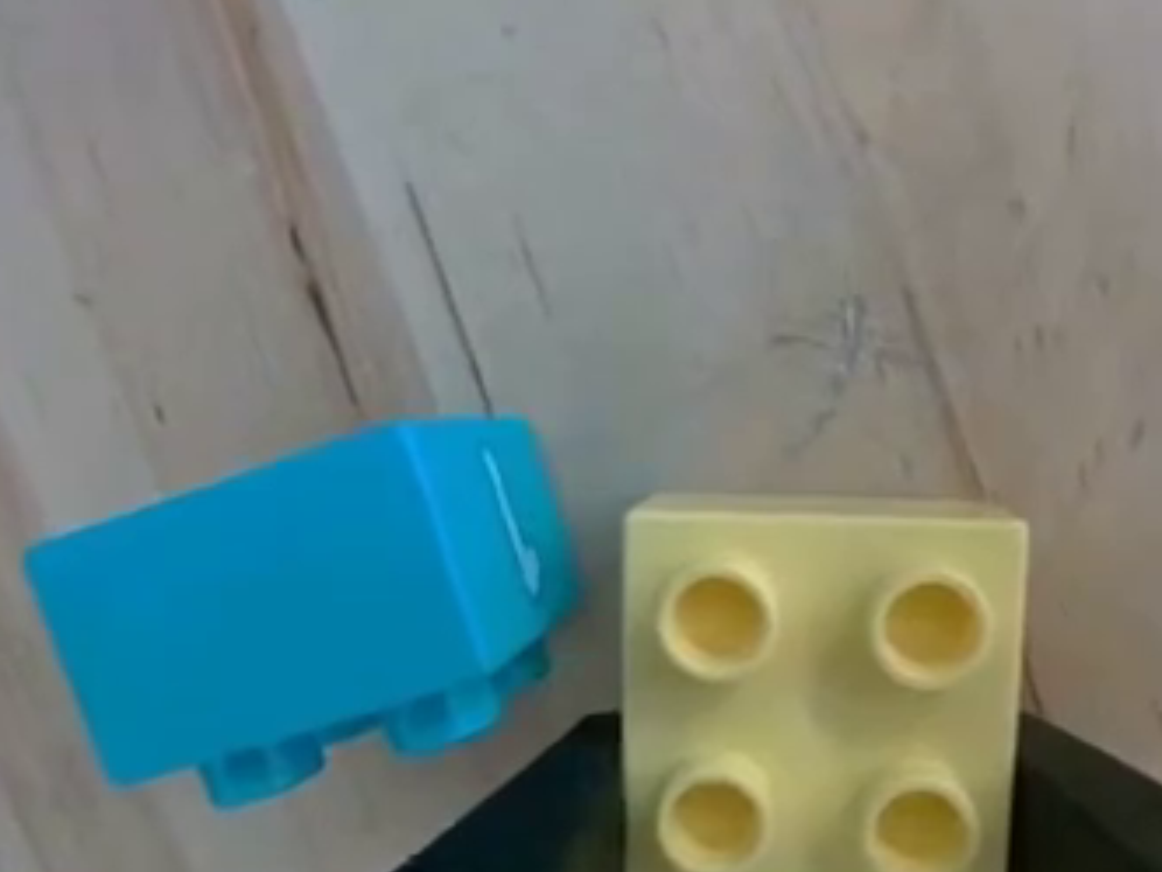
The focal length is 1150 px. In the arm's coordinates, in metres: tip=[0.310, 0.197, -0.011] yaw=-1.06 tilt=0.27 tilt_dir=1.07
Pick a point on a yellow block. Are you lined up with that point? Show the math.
Yellow block: pixel (824, 691)
Spot straight below the gripper: (831, 778)
Gap right in the picture ≈ 0.001 m
Gap up in the picture ≈ 0.013 m
Picture right, in the arm's axes = (cos(yaw), sin(yaw)) = (cos(-1.06), sin(-1.06)) = (0.489, -0.872)
Picture up, in the arm's axes = (-sin(yaw), cos(yaw)) = (0.872, 0.489)
Move = gap right * picture right + gap up * picture up = 0.001 * (0.489, -0.872) + 0.013 * (0.872, 0.489) = (0.012, 0.005) m
Target = tip + move = (0.310, 0.197) + (0.012, 0.005) = (0.322, 0.202) m
Length of the move = sqrt(0.012^2 + 0.005^2) = 0.013 m
Lined up (within 0.02 m)? 0.013 < 0.02, so yes
